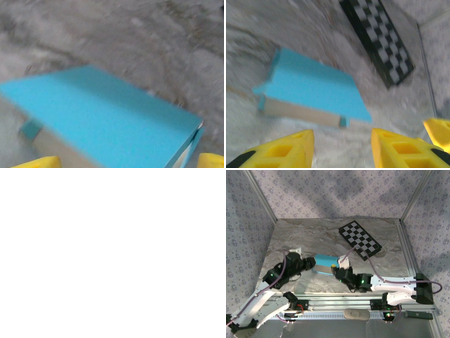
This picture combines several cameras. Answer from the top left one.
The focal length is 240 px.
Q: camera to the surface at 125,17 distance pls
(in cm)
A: 48.2 centimetres
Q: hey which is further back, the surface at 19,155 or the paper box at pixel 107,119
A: The surface at 19,155
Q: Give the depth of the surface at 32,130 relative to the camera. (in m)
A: 0.341 metres
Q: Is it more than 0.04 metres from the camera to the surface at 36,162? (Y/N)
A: Y
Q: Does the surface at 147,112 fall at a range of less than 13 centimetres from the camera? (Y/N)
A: N
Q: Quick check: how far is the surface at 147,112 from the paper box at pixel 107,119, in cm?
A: 5.5 centimetres
